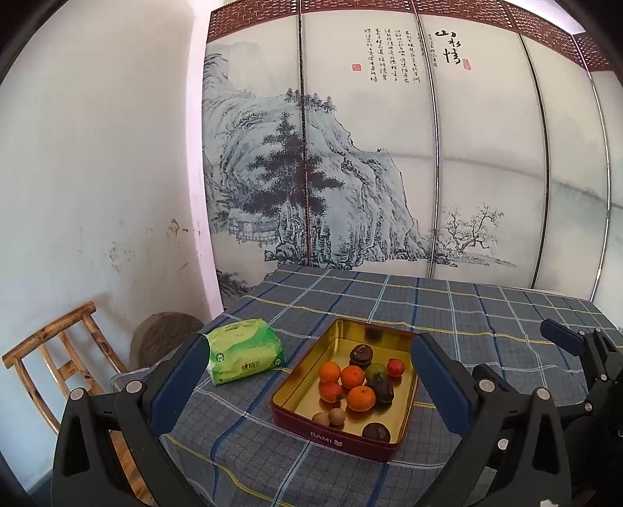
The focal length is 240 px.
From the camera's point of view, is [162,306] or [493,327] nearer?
[493,327]

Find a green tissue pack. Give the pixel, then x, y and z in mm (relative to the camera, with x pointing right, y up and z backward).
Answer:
[244, 350], at (-107, -139, -367)

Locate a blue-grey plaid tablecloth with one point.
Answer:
(447, 312)

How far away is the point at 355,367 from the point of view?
349mm

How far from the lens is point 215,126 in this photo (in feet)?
2.895

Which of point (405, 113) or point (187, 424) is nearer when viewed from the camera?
point (187, 424)

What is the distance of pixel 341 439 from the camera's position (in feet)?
0.742

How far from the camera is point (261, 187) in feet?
3.062

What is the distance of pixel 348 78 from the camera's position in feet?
2.265

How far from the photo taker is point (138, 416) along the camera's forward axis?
0.046 meters

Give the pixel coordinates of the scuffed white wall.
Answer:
(97,156)

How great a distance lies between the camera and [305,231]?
95.1 cm

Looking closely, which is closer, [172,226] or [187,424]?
[187,424]

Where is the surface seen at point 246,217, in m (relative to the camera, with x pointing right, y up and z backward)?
(-0.273, 0.208, -1.000)

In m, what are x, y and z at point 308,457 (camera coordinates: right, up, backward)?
(-0.002, -0.240, -0.230)

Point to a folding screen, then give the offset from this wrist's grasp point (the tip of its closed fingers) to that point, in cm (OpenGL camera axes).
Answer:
(390, 156), offset (29.0, 42.6, -63.5)

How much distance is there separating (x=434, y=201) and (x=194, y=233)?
3.548ft

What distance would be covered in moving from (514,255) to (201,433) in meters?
1.087

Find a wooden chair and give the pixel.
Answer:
(49, 332)

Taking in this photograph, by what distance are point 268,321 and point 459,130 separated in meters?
0.900

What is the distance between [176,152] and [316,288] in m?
0.878

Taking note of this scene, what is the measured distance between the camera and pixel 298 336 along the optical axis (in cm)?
48.9
